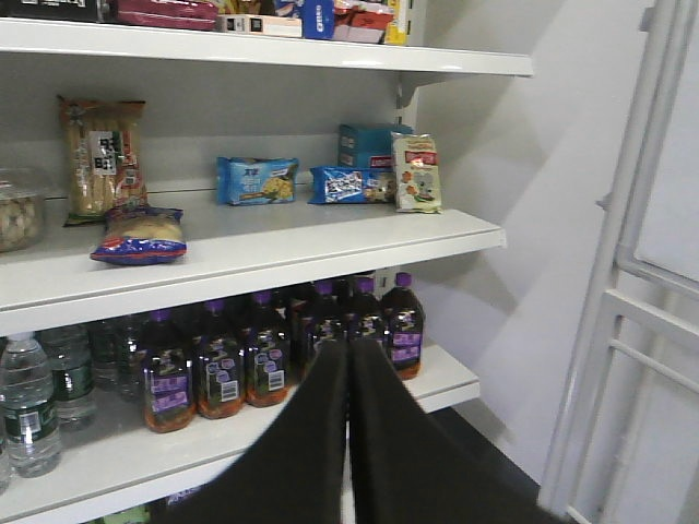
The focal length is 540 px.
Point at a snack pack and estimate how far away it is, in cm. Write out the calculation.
Position in the image: (339, 185)
Opposite edges: (314, 185), (394, 185)
Size in the image = 394 - 314 = 80 px
True size ≈ 16.8 cm
Depth = focal length × true size / size in the image = 540 × 16.8 / 80 = 113.4 cm
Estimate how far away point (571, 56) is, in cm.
102.9
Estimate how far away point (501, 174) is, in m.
1.21
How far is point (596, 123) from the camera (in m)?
1.00
